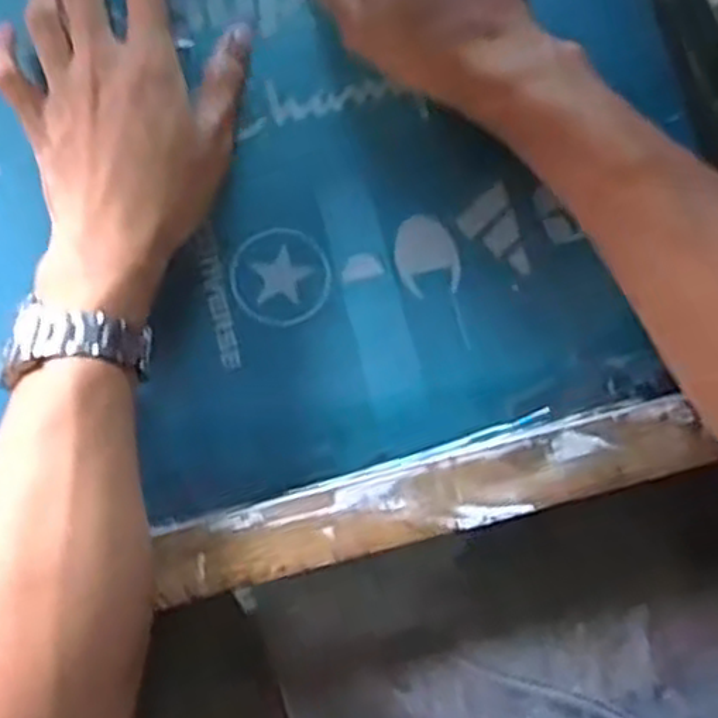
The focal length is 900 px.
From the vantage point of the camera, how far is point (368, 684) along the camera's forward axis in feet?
1.363

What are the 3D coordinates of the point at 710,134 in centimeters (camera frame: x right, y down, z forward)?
(16.5, -10.9, 45.6)

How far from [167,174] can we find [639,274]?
0.203m

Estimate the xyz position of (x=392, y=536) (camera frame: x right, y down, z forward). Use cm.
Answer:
(1.2, 7.2, 38.7)

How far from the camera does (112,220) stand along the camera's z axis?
0.376 metres

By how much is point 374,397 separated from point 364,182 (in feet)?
0.348

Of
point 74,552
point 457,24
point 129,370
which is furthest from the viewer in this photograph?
point 457,24

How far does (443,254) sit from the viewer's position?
17.53 inches

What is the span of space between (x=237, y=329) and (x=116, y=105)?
119mm

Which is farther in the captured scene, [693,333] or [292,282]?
[292,282]

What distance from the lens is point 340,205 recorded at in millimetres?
445

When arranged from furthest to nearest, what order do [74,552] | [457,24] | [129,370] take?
1. [457,24]
2. [129,370]
3. [74,552]

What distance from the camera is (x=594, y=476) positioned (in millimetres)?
401

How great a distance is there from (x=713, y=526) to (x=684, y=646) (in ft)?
0.176

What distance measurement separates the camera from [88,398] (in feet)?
1.147

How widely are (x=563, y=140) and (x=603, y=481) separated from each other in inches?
5.69

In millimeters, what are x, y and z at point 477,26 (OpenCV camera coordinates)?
(53, -153, 415)

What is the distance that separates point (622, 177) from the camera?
389 mm

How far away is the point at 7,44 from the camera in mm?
408

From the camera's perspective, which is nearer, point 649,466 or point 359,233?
point 649,466

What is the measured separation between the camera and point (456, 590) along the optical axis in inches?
16.86

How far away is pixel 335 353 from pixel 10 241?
0.168m

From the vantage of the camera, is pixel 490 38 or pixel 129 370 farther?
pixel 490 38
